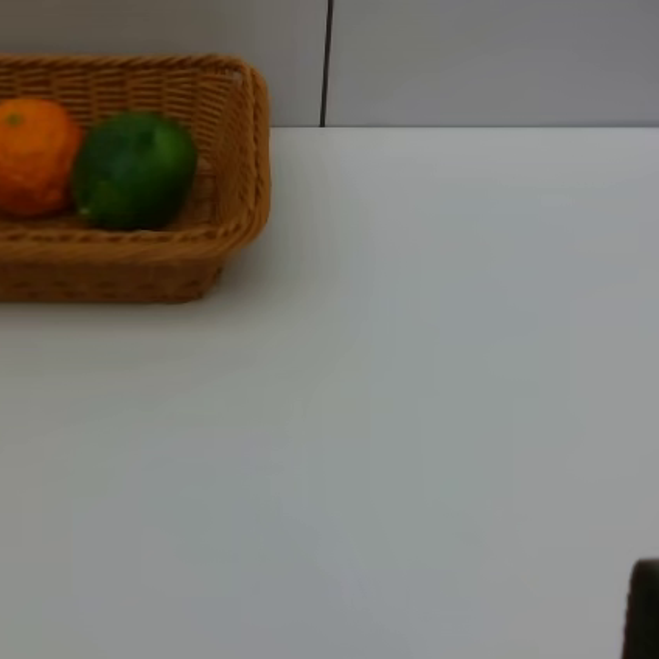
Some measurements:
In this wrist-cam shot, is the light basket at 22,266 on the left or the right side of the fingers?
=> left
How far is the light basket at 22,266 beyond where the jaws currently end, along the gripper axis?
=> approximately 398 mm
